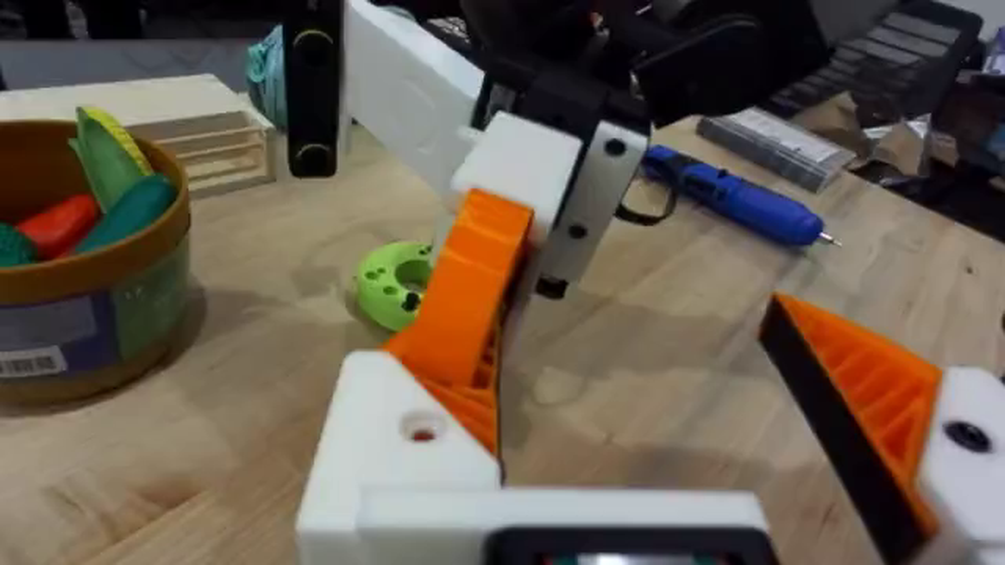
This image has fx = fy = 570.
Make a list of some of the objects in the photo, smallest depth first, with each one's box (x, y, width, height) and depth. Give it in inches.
brown plastic bucket: [0, 121, 190, 282]; 10.4 in
dark green toy vegetable: [74, 174, 102, 80]; 11.2 in
red toy vegetable: [16, 195, 84, 64]; 12.2 in
lime green plastic ring: [356, 242, 76, 89]; 15.6 in
teal cloth: [245, 25, 42, 107]; 21.0 in
blue electric screwdriver: [642, 146, 200, 100]; 23.2 in

